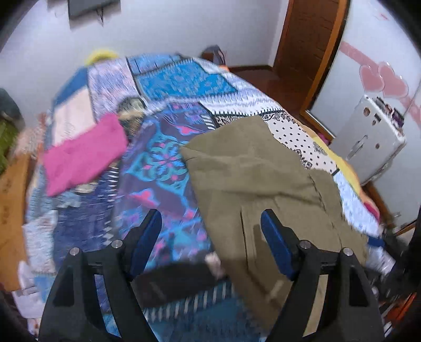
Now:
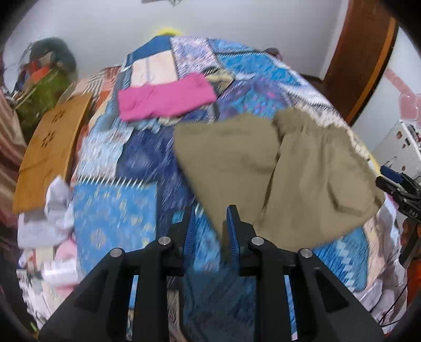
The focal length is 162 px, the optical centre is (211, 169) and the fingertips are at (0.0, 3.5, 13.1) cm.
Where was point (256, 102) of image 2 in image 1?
[163, 151]
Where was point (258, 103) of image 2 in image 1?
[166, 152]
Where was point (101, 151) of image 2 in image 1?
[39, 242]
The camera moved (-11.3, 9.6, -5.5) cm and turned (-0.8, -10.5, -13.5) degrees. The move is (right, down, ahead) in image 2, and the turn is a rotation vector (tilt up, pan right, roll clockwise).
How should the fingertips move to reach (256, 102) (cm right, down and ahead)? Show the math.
In image 1: (163, 151)
Lens distortion: too large to triangulate
Depth by eye ≈ 29.6 cm
Right of the camera ≈ 9.0 cm
Down from the camera ≈ -13.4 cm
From the fingertips = (right, down, depth) - fingertips = (9.0, -13.4, 29.6) - (0.0, 3.5, 13.1) = (9.0, -16.9, 16.5) cm
Would the fingertips close on that exact spot? no
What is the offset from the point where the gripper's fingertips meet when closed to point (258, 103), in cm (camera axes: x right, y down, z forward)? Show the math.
In image 1: (166, 152)
Lens distortion: too large to triangulate
Depth by eye ≈ 29.5 cm
Right of the camera ≈ 9.4 cm
Down from the camera ≈ -13.1 cm
From the fingertips = (right, down, depth) - fingertips = (9.4, -13.1, 29.5) - (0.0, 3.5, 13.1) = (9.4, -16.6, 16.4) cm
Would the fingertips close on that exact spot? no
